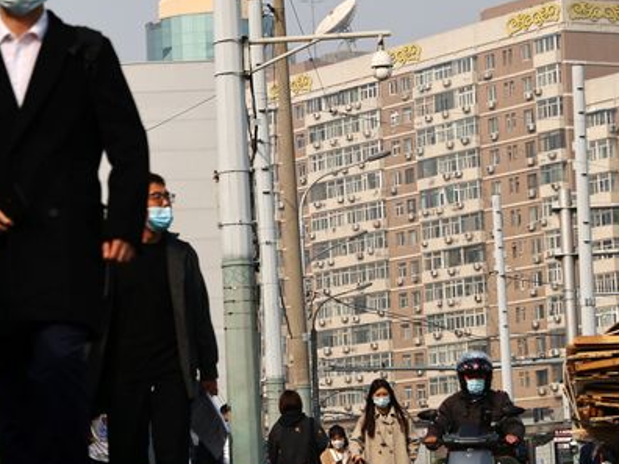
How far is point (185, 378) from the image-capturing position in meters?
12.0

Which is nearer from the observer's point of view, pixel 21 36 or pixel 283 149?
pixel 21 36

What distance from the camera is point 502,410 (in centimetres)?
1888

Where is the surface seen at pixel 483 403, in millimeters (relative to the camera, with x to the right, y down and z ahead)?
(1304, 1287, 18876)

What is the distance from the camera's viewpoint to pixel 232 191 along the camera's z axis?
18.7 m

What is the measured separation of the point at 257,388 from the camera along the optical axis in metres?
18.4

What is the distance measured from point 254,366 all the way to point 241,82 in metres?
2.30

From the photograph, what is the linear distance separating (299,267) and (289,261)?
1.02 feet

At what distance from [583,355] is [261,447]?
2831 mm

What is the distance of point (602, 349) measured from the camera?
55.8 feet

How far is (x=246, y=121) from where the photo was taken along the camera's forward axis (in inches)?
763

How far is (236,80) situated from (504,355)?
52.5 m

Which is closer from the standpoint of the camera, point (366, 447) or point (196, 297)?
point (196, 297)

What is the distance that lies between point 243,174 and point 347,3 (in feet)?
113

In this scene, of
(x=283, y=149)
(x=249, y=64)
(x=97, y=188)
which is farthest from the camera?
(x=283, y=149)

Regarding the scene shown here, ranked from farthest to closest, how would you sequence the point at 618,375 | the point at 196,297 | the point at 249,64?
1. the point at 249,64
2. the point at 618,375
3. the point at 196,297

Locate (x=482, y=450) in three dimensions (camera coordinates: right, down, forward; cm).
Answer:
(126, 160, 1844)

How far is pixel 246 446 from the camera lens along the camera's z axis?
718 inches

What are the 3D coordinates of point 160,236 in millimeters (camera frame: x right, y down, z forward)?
(-736, 23, 12383)

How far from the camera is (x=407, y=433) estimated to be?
25.0 metres

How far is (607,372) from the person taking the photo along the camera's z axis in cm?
1689

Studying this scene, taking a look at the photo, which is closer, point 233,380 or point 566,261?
point 233,380

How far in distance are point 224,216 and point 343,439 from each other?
35.0 ft
